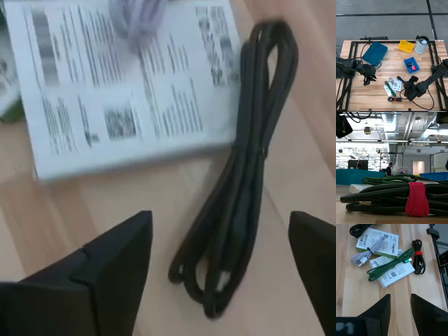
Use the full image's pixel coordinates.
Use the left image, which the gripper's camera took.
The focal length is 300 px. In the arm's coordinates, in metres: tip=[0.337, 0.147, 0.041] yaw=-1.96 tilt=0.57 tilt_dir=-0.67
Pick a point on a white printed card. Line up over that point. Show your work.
White printed card: pixel (128, 89)
Where the gripper would land: (203, 222)
Gap right in the picture ≈ -0.037 m
Gap up in the picture ≈ 0.062 m
Picture right, in the arm's axes = (cos(yaw), sin(yaw)) = (cos(-1.96), sin(-1.96)) = (-0.379, -0.925)
Picture up, in the arm's axes = (-sin(yaw), cos(yaw)) = (0.925, -0.379)
Move = gap right × picture right + gap up × picture up = -0.037 × (-0.379, -0.925) + 0.062 × (0.925, -0.379) = (0.071, 0.011) m
New position = tip + move = (0.337, 0.147) + (0.071, 0.011) = (0.408, 0.158) m
Length of the move = √(0.071² + 0.011²) = 0.072 m
Lined up before the move (within 0.02 m)? 0.072 ≥ 0.02, so no
